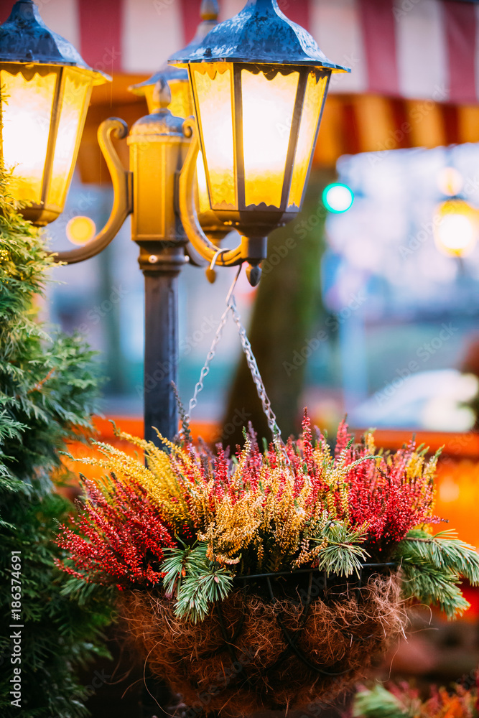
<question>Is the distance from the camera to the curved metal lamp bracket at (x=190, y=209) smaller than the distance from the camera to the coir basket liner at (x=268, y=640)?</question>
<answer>no</answer>
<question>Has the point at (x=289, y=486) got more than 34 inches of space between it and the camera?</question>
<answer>yes</answer>
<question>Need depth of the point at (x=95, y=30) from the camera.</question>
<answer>195.4 centimetres</answer>
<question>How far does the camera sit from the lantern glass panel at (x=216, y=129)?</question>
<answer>136.4 centimetres</answer>
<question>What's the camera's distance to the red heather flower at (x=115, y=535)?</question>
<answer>126.8 centimetres</answer>
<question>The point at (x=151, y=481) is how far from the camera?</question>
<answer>129.9 centimetres</answer>
